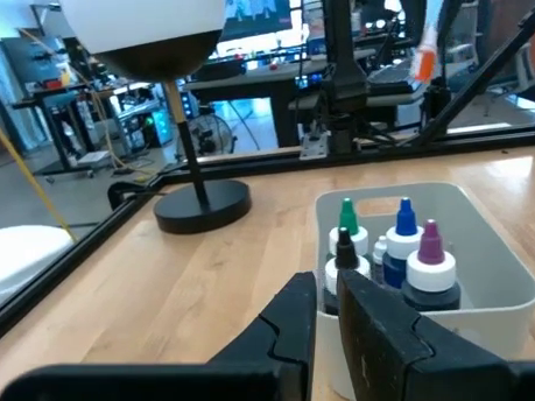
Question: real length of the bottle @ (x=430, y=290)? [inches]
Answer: 2.1 inches

